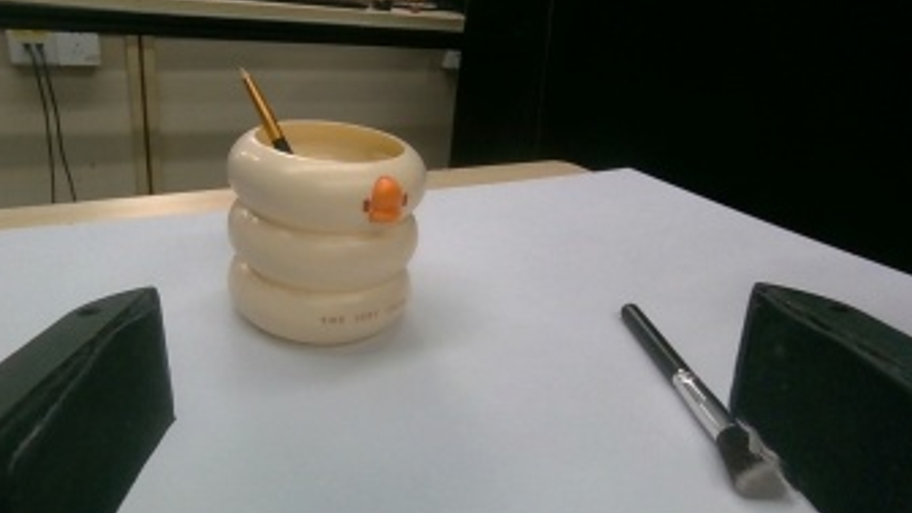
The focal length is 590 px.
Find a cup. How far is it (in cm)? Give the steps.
Location: (324, 234)
Opposite edges: (230, 217), (414, 248)
Apparent span = sqrt((414 - 230)^2 + (248 - 217)^2) = 187 px
Physical span: about 9.6 cm
Distance from the camera = focal length * physical span / apparent span = 590 * 9.6 / 187 = 30.3 cm
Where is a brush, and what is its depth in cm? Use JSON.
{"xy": [682, 384], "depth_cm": 30.4}
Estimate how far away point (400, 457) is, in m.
0.24
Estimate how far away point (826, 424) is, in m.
0.07
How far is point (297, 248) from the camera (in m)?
0.28
